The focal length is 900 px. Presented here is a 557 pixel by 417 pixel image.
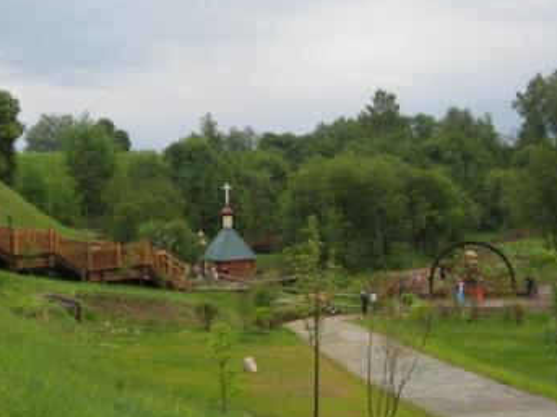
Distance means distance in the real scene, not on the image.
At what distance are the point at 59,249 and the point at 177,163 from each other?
3893 cm

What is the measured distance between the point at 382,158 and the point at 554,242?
1349 centimetres

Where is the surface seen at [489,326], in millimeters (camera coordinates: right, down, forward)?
(7221, 4062, 31514)

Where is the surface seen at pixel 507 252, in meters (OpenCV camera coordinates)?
(15.99, 3.06, 64.28)

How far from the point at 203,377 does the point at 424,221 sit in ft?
140

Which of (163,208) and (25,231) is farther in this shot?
(163,208)

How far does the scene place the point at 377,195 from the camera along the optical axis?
5779 centimetres

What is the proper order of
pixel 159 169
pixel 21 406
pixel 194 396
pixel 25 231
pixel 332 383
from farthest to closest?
pixel 159 169, pixel 25 231, pixel 332 383, pixel 194 396, pixel 21 406

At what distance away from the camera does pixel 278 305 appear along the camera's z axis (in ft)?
115

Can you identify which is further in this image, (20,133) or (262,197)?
(262,197)

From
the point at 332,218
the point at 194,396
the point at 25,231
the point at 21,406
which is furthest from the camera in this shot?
the point at 332,218

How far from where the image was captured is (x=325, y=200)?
190 feet

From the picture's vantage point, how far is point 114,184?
63701 millimetres

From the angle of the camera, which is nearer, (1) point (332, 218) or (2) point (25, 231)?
(2) point (25, 231)

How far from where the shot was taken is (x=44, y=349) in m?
14.6

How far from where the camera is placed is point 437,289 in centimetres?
3991

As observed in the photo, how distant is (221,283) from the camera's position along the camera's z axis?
1621 inches

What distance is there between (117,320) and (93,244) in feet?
23.8

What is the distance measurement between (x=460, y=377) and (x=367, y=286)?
891 inches

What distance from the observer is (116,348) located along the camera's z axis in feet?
72.8

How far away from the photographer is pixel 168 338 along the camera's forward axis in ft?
83.6

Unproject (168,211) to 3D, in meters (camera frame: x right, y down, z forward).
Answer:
(-6.87, 0.20, 55.79)

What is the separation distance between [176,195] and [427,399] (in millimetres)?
44541
